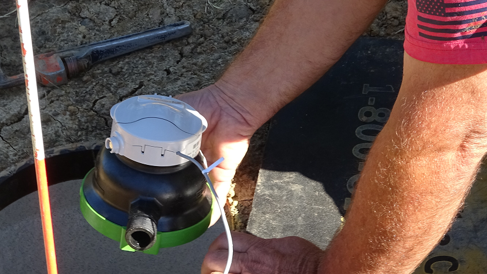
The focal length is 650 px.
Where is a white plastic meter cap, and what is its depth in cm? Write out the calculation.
Position in the image: (155, 130)
Edges: (111, 128), (204, 130)
Span in pixels = sqrt((204 - 111)^2 + (130 - 128)^2) = 93 px
True span: about 10.3 cm
Distance from the camera = focal length * true span / span in pixels = 650 * 10.3 / 93 = 72.0 cm
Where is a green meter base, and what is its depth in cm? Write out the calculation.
Position in the image: (119, 229)
Edges: (84, 217), (196, 237)
Span in pixels = sqrt((196 - 84)^2 + (237 - 217)^2) = 114 px
True span: about 13.5 cm
Distance from the camera = focal length * true span / span in pixels = 650 * 13.5 / 114 = 77.0 cm
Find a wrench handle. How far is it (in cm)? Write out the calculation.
Position in the image: (134, 41)
Edges: (78, 57), (189, 26)
Span in pixels = sqrt((189 - 78)^2 + (57 - 26)^2) = 115 px
True span: about 20.5 cm
Distance from the camera = focal length * true span / span in pixels = 650 * 20.5 / 115 = 115.9 cm
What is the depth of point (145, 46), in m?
1.158
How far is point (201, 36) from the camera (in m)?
1.208
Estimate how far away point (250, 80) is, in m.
0.893
